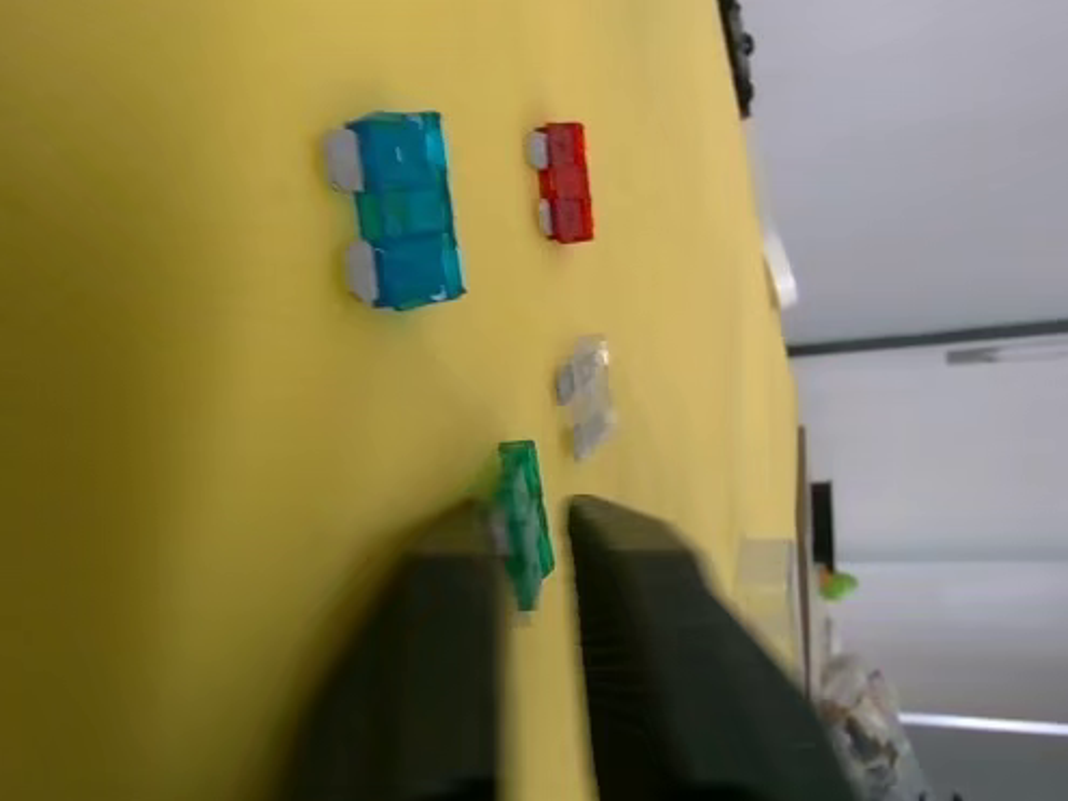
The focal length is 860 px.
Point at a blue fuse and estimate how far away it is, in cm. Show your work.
Position in the image: (398, 210)
Edge pixels: (379, 112), (407, 309)
Apparent size = sqrt((407 - 379)^2 + (309 - 112)^2) = 199 px
True size: about 1.9 cm
Depth = focal length * true size / apparent size = 860 * 1.9 / 199 = 8.2 cm
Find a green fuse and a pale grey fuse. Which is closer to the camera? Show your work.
Green fuse: at (518, 525), depth: about 10.7 cm
Pale grey fuse: at (583, 396), depth: about 14.8 cm
Comparison: 10.7 < 14.8
Closer to the camera: green fuse
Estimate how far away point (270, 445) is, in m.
0.072
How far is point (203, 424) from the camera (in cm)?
6.5
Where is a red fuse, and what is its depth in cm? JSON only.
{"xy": [564, 182], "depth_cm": 14.1}
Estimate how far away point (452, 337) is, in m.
0.106
